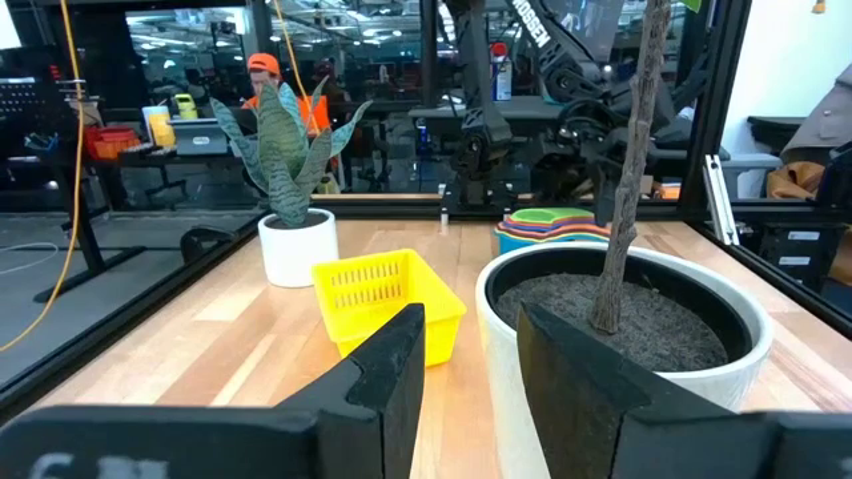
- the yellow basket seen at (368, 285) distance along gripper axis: 33.4 centimeters.
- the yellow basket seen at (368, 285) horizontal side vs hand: Left.
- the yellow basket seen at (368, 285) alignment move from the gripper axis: 7.9 centimeters to the left, then 14.9 centimeters down.
